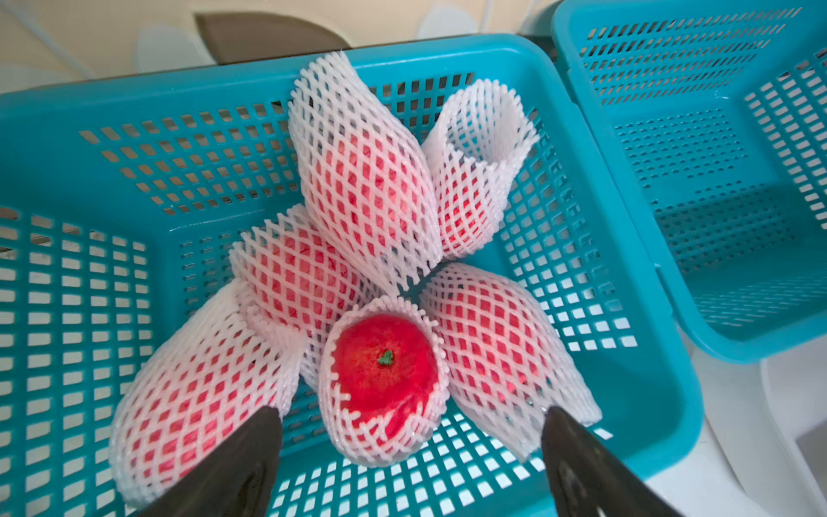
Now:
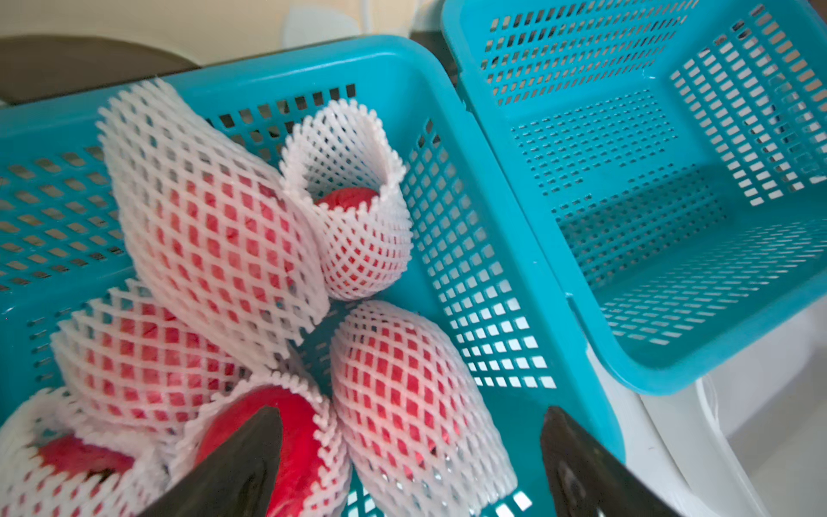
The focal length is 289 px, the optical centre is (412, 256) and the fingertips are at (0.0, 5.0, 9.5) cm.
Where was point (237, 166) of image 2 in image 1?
[385, 127]
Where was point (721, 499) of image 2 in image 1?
[777, 498]
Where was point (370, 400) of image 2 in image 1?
[465, 341]
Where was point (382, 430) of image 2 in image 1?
[477, 364]
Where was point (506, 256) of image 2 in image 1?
[600, 226]
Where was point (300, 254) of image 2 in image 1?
[423, 206]
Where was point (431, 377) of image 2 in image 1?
[517, 323]
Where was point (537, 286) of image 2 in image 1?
[629, 254]
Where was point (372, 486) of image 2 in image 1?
[467, 410]
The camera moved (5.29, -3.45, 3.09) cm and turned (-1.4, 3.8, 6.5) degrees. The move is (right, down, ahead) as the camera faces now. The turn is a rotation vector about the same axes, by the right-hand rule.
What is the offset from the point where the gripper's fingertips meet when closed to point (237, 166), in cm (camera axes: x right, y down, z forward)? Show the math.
In image 1: (385, 127)
Lens distortion: small
Corrected for the turn = (385, 127) rotated by (1.4, -3.8, -6.5) degrees = (350, 122)
Shift in x = 350 - 237 = 113 px
Pixels from centre = 350 - 412 = -62 px
Depth = (focal length * move right - pixels from centre * move ahead) / shift = (289 * 5.29 - (-62) * 3.09) / 113 = (1528.81 - (-191.58)) / 113 = 1720.39 / 113 = 15.2 cm
Right of the camera: about -9.2 cm
Down from the camera: about -4.5 cm
From the fingertips = (right, down, depth) - fingertips = (-9.2, -4.5, 15.2) - (0.0, 5.0, 9.5) = (-9.2, -9.5, 5.7) cm
Would the fingertips close on that exact spot? no
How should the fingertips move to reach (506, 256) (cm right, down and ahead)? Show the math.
In image 1: (600, 226)
Lens distortion: small
Corrected for the turn = (600, 226) rotated by (1.4, -3.8, -6.5) degrees = (570, 201)
Shift in x = 570 - 506 = 64 px
Pixels from centre = 570 - 412 = 158 px
Depth = (focal length * move right - pixels from centre * move ahead) / shift = (289 * 5.29 - 158 * 3.09) / 64 = (1528.81 - 488.22) / 64 = 1040.59 / 64 = 16.3 cm
Right of the camera = (x - centre x) * depth / focal length = (506 - 412) * 16.3 / 289 = 5.3 cm
Down from the camera = (y - centre y) * depth / focal length = (256 - 256) * 16.3 / 289 = 0.0 cm
From the fingertips = (right, down, depth) - fingertips = (5.3, 0.0, 16.3) - (0.0, 5.0, 9.5) = (5.3, -5.0, 6.8) cm
Would the fingertips close on that exact spot? no
